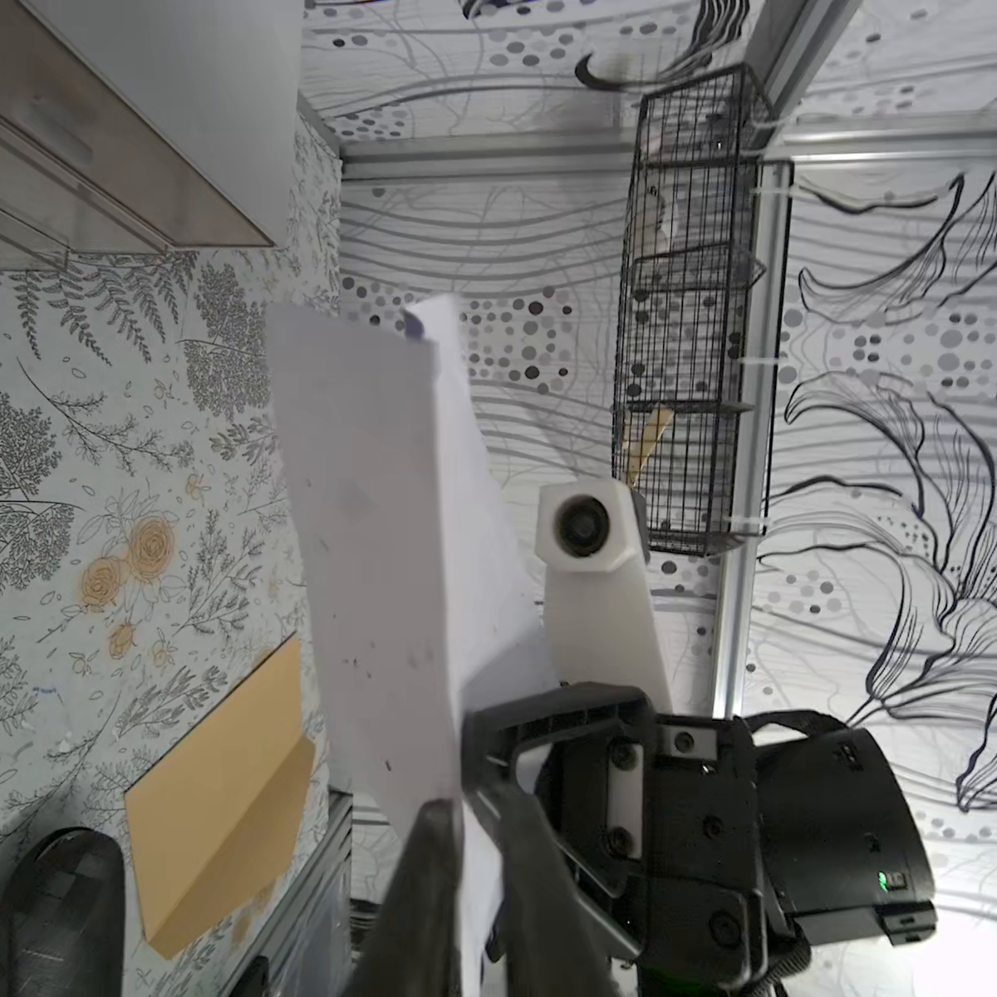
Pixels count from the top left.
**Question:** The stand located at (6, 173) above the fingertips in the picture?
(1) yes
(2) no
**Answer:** 1

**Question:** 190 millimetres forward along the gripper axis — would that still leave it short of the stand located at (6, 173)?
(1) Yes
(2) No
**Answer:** 2

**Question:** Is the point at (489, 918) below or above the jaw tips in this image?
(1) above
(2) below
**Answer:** 2

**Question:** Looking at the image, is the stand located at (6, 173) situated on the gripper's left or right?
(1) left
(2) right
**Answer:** 1

